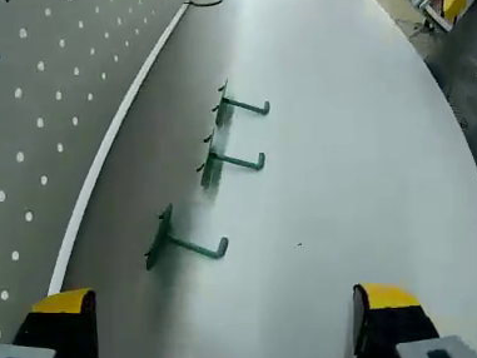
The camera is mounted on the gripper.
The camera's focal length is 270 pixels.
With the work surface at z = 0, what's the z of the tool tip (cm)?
3.2 cm.
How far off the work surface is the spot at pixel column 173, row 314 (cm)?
0.0 cm.
